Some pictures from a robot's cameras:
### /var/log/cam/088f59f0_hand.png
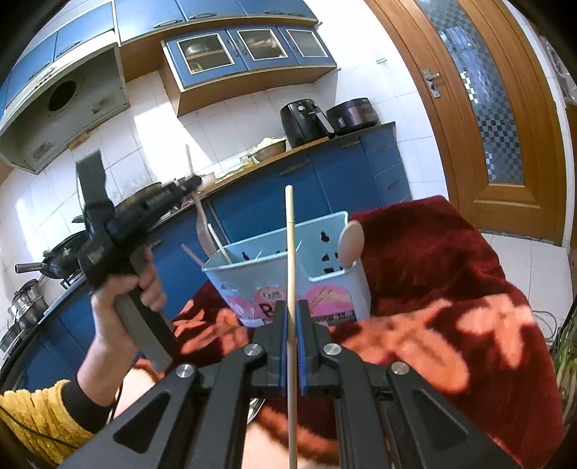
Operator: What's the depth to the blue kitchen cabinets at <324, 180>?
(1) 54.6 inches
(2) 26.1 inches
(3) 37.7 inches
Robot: 3
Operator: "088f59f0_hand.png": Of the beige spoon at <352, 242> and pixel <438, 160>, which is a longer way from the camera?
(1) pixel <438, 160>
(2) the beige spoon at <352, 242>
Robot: 1
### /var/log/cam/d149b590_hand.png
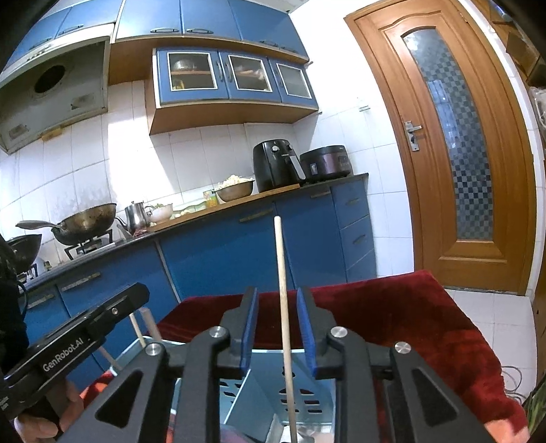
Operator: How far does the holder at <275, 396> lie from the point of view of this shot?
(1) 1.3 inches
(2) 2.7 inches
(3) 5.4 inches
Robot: 3
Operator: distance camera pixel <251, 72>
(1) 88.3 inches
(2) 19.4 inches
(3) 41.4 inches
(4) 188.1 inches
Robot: 3
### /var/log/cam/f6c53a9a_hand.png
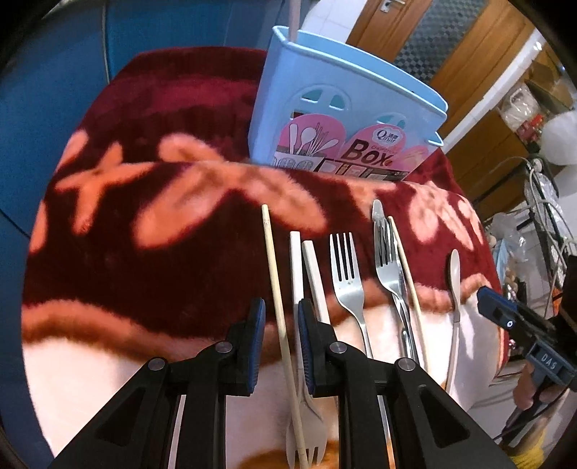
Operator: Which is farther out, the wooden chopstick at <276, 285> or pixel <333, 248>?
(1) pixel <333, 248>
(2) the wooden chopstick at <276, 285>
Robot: 1
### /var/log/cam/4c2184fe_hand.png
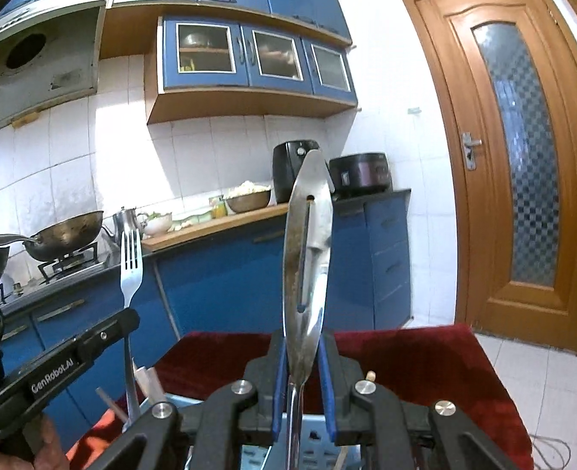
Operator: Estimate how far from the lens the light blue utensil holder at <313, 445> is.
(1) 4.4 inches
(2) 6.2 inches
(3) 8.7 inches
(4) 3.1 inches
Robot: 2
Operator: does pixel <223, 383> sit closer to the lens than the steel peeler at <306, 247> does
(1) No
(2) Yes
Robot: 1
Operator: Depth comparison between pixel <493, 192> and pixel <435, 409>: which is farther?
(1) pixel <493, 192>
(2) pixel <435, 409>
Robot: 1
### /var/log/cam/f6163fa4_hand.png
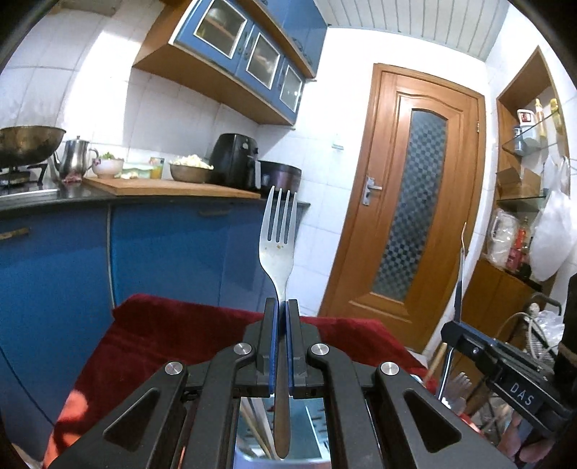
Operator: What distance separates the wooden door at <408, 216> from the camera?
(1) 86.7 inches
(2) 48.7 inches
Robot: 2
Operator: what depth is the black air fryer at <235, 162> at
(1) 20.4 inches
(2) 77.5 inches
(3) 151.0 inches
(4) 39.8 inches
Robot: 4
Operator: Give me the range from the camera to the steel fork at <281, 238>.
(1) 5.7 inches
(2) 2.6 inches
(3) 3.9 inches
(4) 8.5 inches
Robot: 1
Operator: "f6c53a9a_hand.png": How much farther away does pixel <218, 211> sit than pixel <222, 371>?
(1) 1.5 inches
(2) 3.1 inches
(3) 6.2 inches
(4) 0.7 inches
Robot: 2
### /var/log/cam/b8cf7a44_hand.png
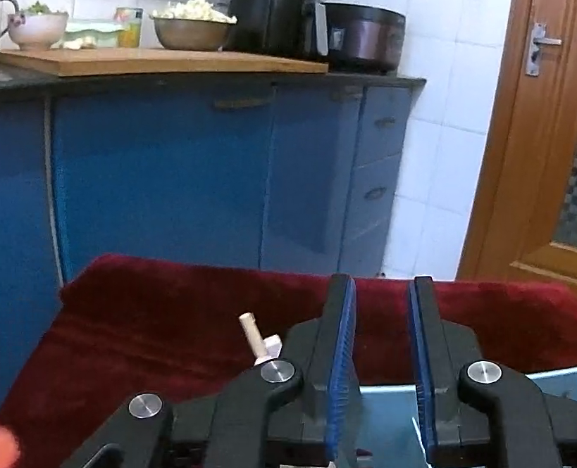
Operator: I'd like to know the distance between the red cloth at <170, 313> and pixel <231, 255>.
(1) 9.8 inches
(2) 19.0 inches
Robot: 2
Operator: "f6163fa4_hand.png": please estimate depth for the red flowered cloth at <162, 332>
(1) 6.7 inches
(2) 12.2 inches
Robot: 2
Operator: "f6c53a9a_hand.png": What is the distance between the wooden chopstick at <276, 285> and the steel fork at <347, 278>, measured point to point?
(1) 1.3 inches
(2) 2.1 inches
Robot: 2
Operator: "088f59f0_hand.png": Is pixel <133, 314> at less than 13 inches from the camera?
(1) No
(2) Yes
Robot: 2
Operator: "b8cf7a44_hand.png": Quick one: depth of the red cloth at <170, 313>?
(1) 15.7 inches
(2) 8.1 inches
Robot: 1
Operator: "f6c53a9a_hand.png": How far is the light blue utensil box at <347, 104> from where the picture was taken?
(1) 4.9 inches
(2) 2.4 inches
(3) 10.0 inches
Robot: 1
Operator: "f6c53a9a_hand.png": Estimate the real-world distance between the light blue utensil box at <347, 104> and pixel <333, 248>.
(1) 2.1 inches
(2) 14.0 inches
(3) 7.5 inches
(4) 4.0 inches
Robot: 4
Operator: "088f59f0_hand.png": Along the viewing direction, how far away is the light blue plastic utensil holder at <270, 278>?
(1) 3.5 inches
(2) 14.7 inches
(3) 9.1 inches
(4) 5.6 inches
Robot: 3
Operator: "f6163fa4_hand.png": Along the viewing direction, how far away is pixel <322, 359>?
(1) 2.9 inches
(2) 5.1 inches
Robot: 1
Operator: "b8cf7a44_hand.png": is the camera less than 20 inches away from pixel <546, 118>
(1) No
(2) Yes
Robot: 1
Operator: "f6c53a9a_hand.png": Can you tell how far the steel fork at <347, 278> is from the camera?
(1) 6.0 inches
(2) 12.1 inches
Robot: 1
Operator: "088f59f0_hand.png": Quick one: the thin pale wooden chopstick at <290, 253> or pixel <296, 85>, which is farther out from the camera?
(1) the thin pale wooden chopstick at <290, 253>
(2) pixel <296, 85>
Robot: 2
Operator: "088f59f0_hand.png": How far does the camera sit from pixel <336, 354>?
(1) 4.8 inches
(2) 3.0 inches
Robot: 2
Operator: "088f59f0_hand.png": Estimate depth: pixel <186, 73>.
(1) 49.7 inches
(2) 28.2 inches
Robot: 2
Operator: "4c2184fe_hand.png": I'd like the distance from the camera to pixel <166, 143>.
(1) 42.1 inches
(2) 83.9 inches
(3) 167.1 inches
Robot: 1
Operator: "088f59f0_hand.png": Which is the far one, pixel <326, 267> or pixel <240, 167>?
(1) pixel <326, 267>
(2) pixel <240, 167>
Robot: 2
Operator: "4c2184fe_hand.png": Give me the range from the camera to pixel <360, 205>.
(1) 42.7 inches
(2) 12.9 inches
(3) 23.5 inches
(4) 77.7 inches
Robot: 1
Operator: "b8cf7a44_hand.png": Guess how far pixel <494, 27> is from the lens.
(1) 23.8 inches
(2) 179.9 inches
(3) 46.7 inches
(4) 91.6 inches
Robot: 3
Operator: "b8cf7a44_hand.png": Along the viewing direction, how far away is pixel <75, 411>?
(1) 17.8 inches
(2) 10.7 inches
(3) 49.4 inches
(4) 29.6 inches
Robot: 2
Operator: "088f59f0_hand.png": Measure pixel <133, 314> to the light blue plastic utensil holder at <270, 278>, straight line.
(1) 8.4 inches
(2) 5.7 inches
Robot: 2
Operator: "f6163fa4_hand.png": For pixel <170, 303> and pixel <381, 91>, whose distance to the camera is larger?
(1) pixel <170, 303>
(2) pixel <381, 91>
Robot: 2
